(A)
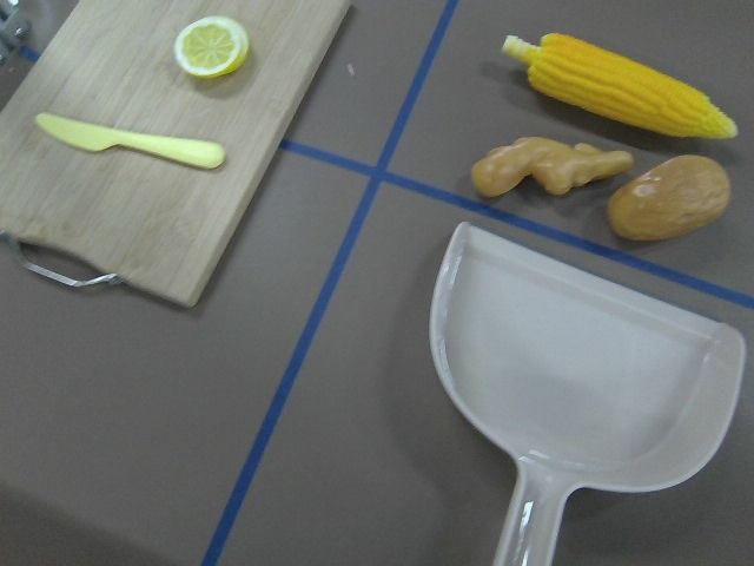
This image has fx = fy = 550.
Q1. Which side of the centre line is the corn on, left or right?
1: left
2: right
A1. 2

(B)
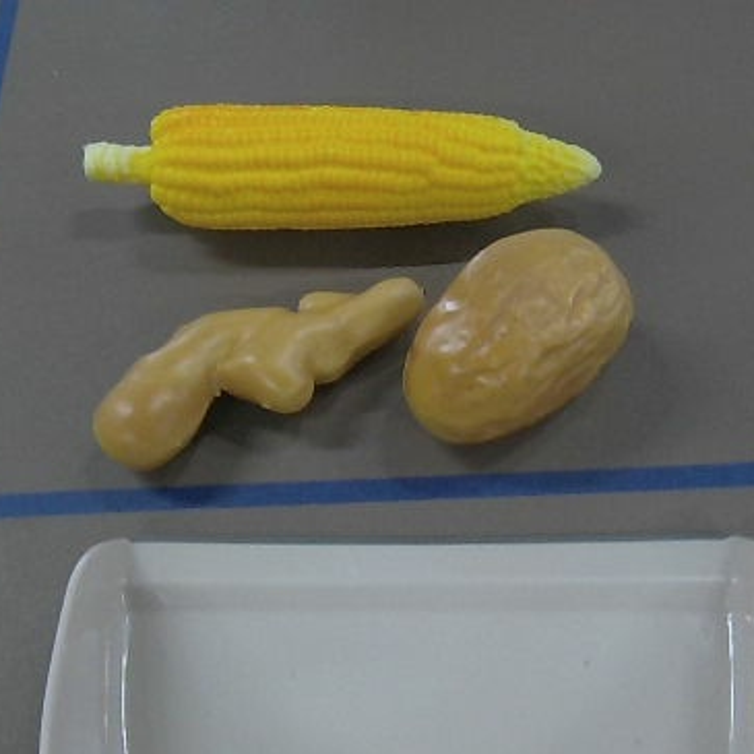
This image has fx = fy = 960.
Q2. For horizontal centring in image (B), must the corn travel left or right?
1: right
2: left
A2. 1

